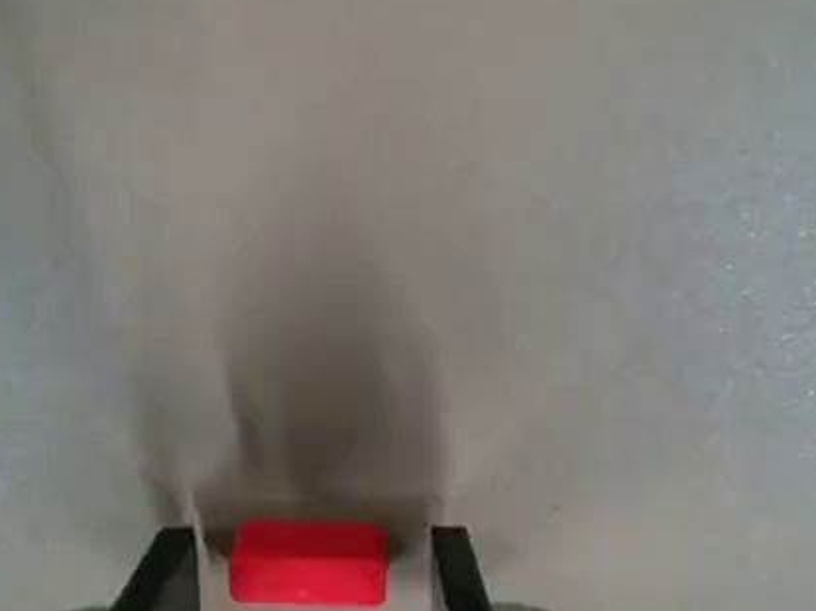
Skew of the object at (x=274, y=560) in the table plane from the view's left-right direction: 1°
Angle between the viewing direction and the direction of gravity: 17°
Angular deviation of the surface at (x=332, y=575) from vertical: 83°
